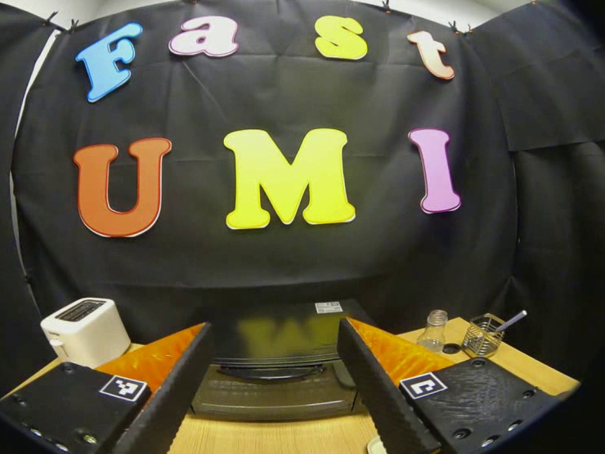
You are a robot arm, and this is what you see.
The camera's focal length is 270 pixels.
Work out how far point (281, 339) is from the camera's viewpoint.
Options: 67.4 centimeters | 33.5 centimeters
33.5 centimeters
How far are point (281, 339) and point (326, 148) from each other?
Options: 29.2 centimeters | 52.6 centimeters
52.6 centimeters
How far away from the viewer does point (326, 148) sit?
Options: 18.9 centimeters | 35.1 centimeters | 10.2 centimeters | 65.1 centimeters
65.1 centimeters
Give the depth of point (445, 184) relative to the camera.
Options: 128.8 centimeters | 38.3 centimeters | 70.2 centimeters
70.2 centimeters
